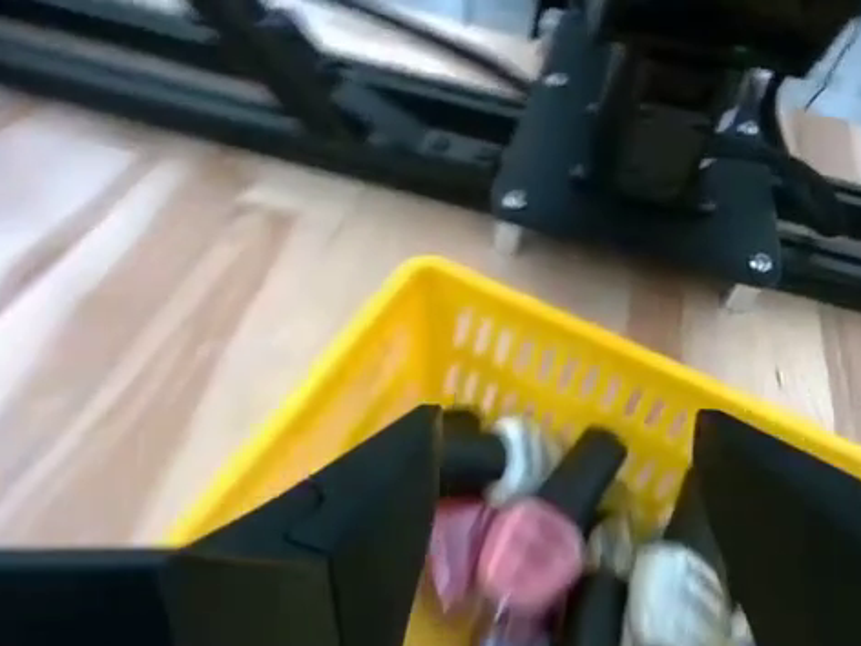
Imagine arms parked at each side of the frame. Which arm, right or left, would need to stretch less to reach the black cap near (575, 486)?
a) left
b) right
b)
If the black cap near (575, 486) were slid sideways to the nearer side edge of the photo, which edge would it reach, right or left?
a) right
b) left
a)
